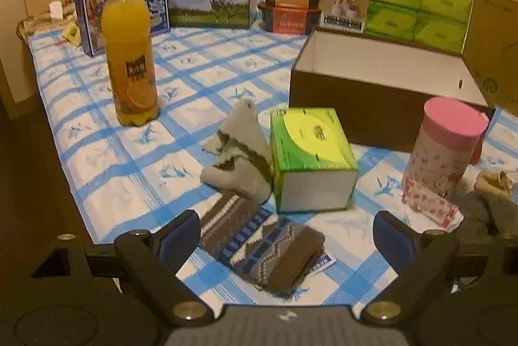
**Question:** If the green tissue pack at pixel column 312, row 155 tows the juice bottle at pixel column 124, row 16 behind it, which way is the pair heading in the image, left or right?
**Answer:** right

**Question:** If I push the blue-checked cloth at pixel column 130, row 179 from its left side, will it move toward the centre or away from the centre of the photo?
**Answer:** toward the centre

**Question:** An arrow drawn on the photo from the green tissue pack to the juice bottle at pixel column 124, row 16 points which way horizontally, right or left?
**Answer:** left

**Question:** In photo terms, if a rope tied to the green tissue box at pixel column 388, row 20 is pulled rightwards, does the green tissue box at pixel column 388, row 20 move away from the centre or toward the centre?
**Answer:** away from the centre

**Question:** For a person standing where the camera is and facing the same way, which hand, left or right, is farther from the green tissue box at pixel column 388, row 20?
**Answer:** left

